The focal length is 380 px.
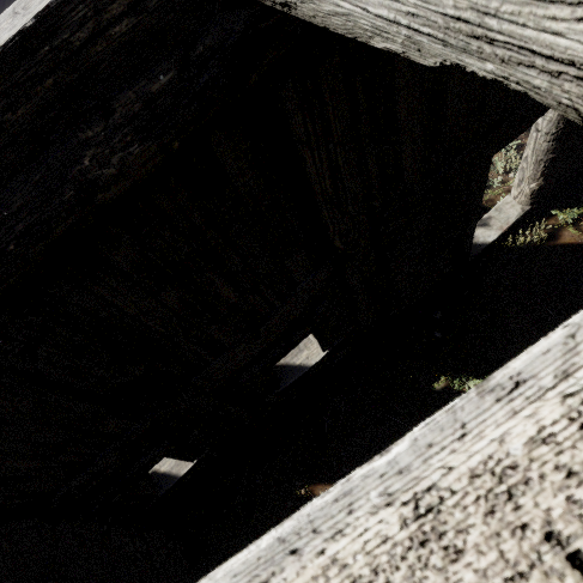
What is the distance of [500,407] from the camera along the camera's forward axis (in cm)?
39

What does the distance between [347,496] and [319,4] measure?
135cm

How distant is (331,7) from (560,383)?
122 cm

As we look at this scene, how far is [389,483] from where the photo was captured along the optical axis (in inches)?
15.5

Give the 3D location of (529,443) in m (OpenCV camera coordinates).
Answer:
(0.23, 0.15, 0.38)

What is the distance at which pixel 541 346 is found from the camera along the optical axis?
1.33 ft

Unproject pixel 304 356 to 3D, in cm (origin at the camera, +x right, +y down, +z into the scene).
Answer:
(16, 95, 552)

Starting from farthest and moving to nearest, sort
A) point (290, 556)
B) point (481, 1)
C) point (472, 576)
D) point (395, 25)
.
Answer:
point (395, 25), point (481, 1), point (290, 556), point (472, 576)

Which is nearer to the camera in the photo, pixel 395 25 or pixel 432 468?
pixel 432 468

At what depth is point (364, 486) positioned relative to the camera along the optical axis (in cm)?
40

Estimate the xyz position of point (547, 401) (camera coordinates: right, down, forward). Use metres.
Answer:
(0.24, 0.11, 0.38)

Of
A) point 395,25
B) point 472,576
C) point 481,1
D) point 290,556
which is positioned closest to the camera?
point 472,576

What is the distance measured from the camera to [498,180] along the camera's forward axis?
697cm

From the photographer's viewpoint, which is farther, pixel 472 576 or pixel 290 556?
pixel 290 556

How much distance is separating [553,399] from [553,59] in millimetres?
672

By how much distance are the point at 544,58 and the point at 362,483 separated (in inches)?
32.3

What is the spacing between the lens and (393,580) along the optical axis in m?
0.36

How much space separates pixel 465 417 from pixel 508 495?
75 mm

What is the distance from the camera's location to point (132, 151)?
1831mm

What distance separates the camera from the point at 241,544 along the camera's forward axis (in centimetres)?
560

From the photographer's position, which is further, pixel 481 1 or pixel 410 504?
pixel 481 1

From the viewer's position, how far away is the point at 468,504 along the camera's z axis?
0.37 m

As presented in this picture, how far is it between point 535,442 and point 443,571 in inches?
5.9
